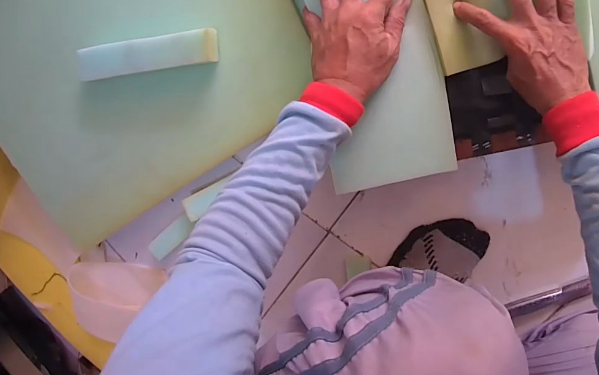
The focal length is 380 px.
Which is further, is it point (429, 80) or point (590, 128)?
point (429, 80)

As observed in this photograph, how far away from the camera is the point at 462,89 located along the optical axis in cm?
42.1

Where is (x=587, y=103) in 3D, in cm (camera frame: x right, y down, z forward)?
(27.1, -7.6, 27.7)

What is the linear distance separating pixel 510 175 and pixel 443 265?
6.42 inches

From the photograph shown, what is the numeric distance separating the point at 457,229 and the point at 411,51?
0.271 m

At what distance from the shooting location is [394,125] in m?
0.411

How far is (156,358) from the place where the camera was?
19.2cm

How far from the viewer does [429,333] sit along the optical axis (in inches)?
6.76

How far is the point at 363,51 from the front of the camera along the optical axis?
1.184 feet

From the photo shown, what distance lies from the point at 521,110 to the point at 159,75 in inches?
20.42

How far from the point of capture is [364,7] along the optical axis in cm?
35.8

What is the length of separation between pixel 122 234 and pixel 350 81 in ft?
2.160

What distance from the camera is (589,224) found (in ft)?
0.907

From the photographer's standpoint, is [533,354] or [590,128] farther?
[533,354]

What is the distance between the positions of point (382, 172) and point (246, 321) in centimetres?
23.1

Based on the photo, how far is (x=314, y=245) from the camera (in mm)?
611

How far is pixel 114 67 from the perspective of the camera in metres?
0.534

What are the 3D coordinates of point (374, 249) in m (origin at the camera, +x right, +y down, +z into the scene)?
(0.114, 0.098, 0.581)

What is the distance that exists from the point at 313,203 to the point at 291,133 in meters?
0.241

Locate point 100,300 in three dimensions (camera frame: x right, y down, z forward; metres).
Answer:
(-0.504, 0.285, 0.816)
